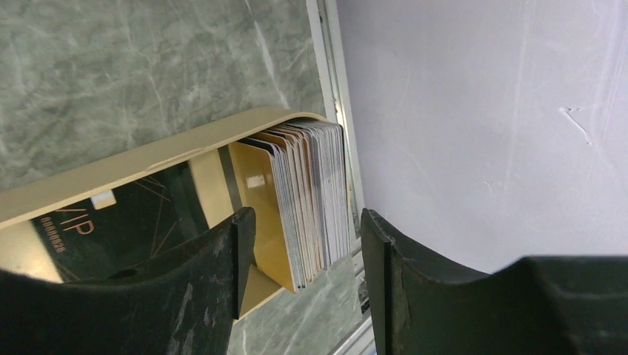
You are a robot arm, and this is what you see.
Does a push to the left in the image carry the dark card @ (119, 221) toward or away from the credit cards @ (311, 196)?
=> away from
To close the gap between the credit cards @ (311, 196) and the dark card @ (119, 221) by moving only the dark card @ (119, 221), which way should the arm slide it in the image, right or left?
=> right
